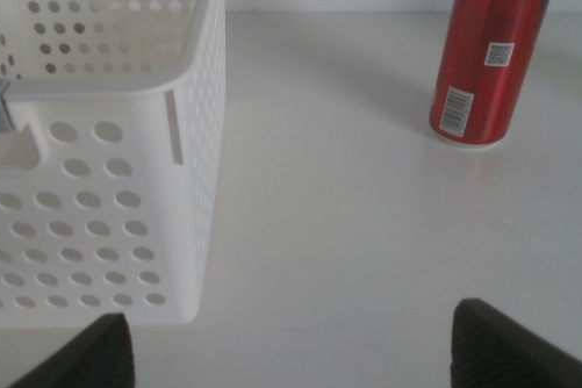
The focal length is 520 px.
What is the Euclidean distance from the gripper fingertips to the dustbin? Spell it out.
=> thirteen centimetres
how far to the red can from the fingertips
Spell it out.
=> twenty-seven centimetres
